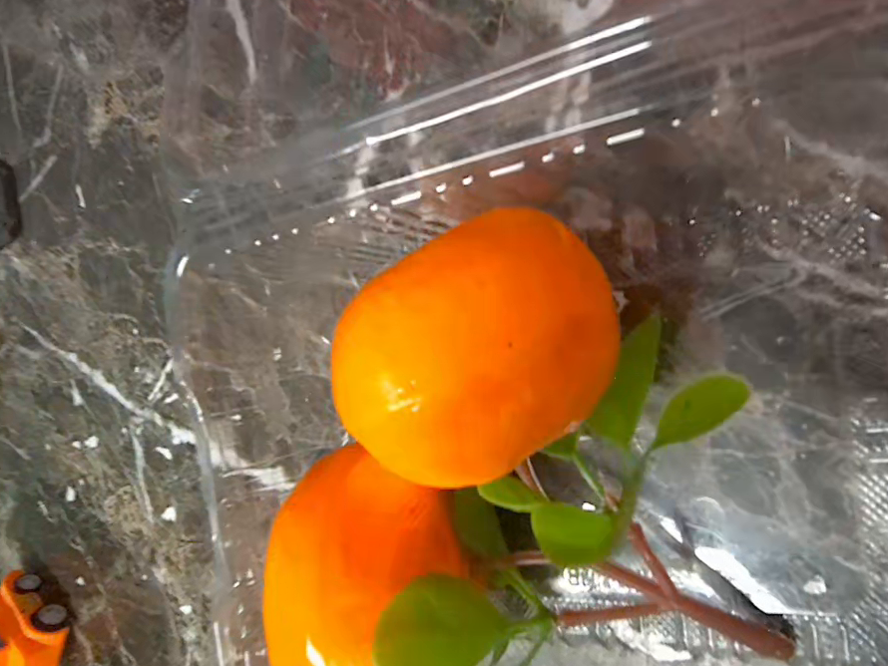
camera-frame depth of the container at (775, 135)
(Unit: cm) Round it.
15
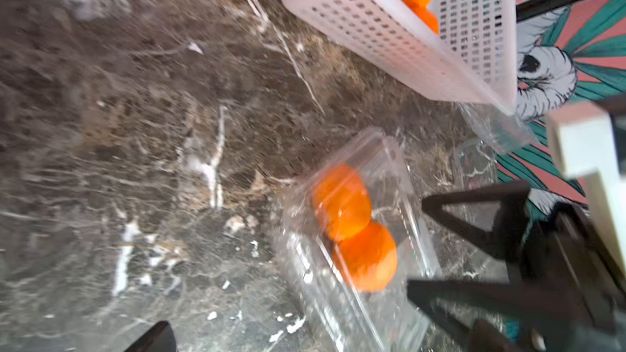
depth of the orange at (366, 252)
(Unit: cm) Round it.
25
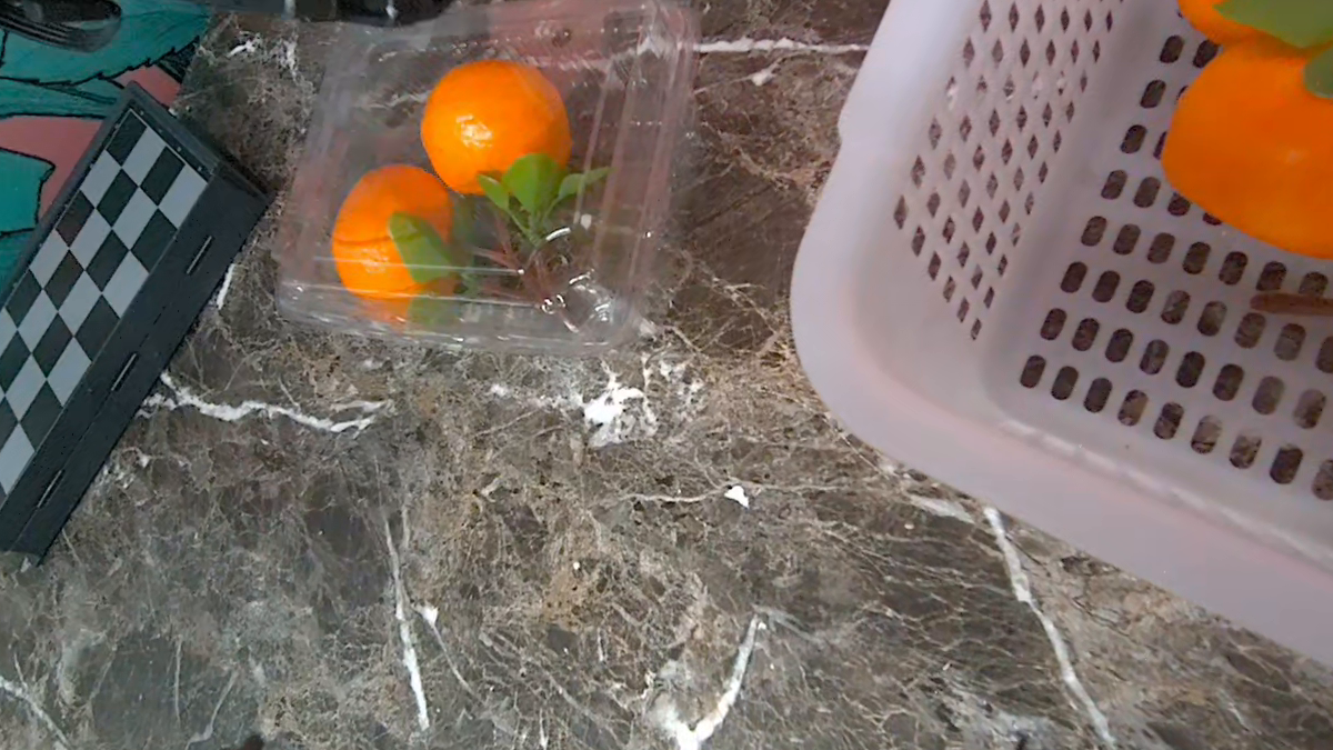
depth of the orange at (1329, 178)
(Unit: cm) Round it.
17
